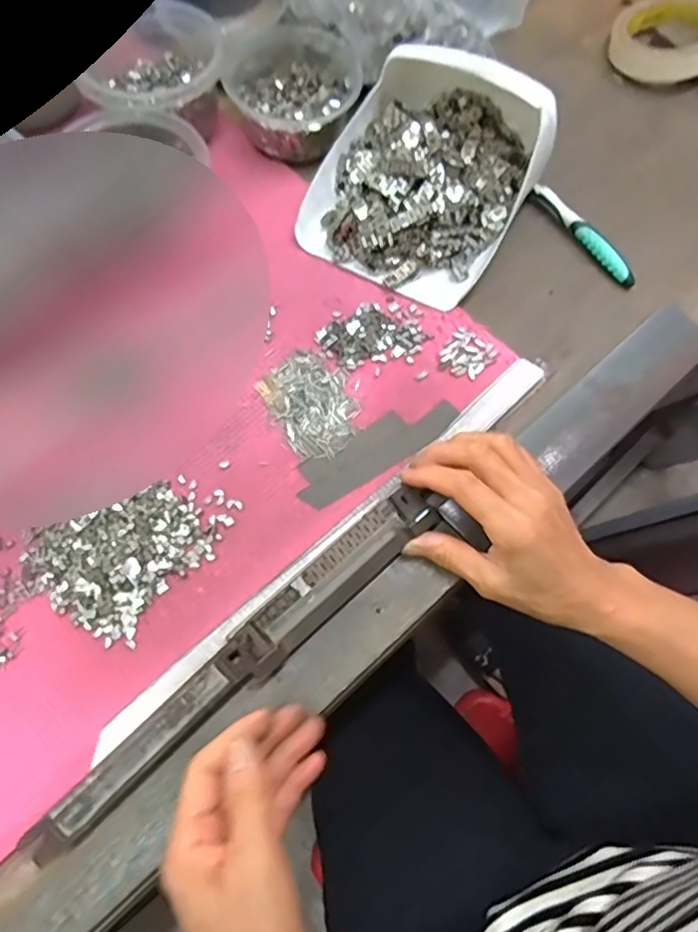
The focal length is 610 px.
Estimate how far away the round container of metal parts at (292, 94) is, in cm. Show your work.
Edge pixels: (295, 23), (295, 165)
True size ≈ 12.0 cm
Apparent size = 165 - 23 = 142 px
Distance from the camera = focal length × true size / apparent size = 610 × 12.0 / 142 = 51.5 cm
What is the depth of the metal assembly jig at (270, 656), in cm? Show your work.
Edge pixels: (41, 832), (473, 519)
True size ≈ 31.7 cm
Apparent size = √((473 - 41)² + (832 - 519)²) = 533 px
Distance from the camera = focal length × true size / apparent size = 610 × 31.7 / 533 = 36.3 cm
